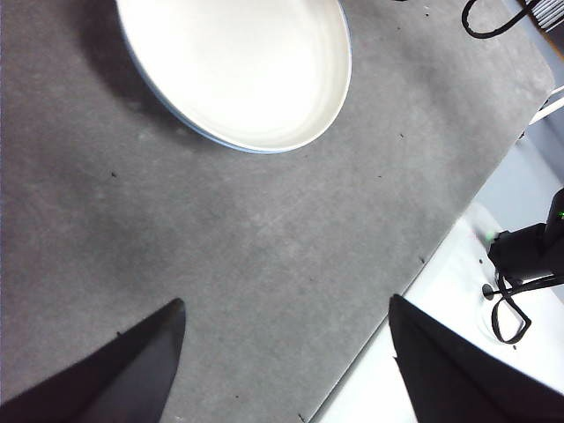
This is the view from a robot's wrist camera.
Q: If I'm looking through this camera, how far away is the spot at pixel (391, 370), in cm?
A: roughly 38.0 centimetres
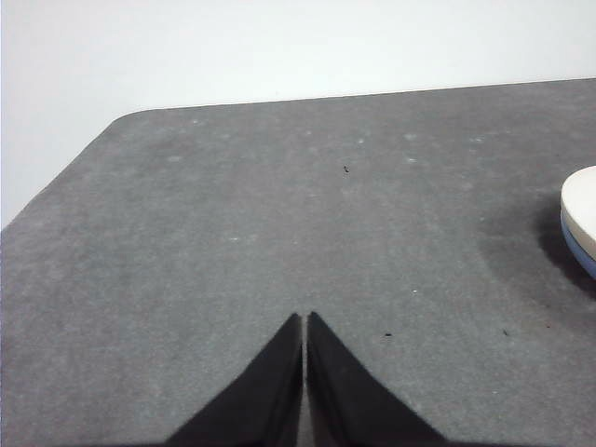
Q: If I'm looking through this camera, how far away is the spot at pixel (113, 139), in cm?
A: roughly 60.6 centimetres
